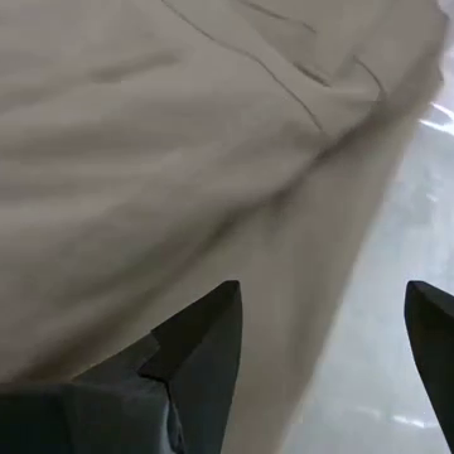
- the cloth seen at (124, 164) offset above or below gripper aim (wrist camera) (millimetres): 27 up
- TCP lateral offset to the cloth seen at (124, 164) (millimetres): 71 to the left
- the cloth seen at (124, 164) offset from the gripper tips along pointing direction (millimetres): 56
